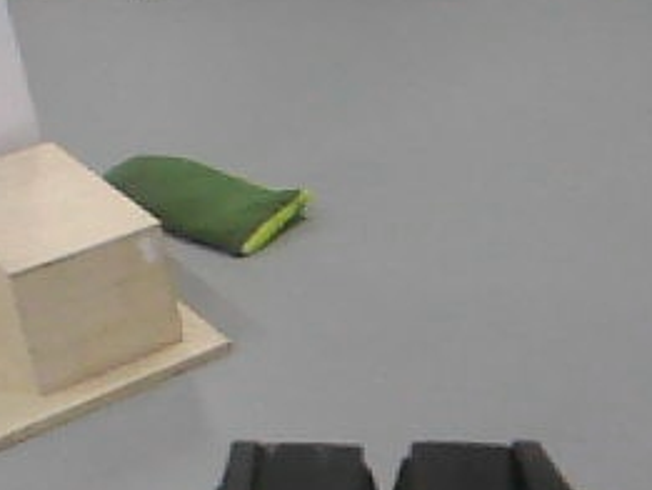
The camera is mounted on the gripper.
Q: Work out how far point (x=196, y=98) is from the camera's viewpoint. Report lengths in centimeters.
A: Maybe 310.7 centimeters.
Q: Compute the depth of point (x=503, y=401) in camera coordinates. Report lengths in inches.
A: Approximately 66.6 inches.
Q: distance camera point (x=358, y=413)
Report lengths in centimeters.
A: 172.1 centimeters, roughly.
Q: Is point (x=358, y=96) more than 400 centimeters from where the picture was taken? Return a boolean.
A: False
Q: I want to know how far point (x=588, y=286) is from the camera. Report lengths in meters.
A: Looks like 1.949 meters.
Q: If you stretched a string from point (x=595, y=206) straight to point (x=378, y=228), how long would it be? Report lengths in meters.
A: 0.393 meters or so.
